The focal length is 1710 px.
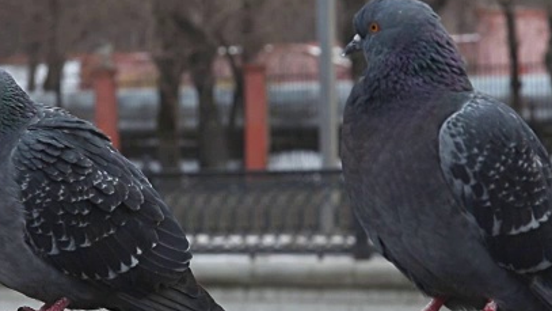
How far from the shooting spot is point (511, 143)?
390 cm

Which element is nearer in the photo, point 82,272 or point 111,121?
point 82,272

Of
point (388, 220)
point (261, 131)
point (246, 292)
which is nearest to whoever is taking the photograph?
point (388, 220)

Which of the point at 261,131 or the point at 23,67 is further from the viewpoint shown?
the point at 23,67

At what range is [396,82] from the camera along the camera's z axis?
13.0 ft

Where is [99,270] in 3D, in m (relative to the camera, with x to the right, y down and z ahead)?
(-0.44, 0.29, 4.26)

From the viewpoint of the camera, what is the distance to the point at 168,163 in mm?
31111

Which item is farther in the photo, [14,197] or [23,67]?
[23,67]

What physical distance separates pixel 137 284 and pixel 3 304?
14.3 m

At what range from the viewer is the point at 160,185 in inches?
758

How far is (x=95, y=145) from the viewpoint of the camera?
437 centimetres

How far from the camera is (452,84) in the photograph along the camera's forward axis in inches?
158

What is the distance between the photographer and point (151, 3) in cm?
3153

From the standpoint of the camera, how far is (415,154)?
3.84 meters

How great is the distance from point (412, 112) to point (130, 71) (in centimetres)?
4089

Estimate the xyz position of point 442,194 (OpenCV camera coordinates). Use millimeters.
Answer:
(372, 88, 3840)

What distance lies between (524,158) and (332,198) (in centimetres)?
1403

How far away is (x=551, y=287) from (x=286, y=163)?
90.7 ft

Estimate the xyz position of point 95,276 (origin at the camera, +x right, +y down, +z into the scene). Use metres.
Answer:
(-0.45, 0.30, 4.28)

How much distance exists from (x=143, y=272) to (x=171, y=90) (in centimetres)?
2728

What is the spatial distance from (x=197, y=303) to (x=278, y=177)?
550 inches

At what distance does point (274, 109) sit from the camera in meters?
32.1

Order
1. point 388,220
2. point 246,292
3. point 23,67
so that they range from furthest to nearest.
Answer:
point 23,67 > point 246,292 > point 388,220
